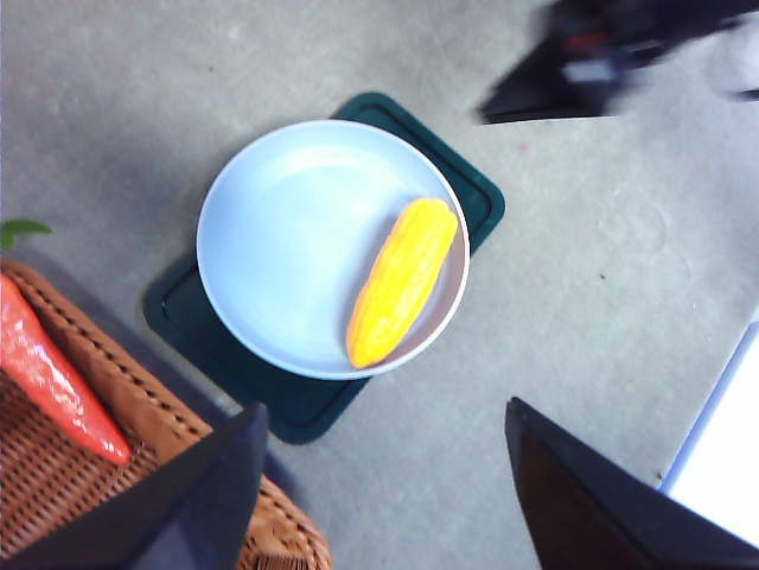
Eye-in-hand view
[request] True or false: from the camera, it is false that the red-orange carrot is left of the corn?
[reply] false
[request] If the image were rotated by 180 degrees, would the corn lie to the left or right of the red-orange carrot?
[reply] left
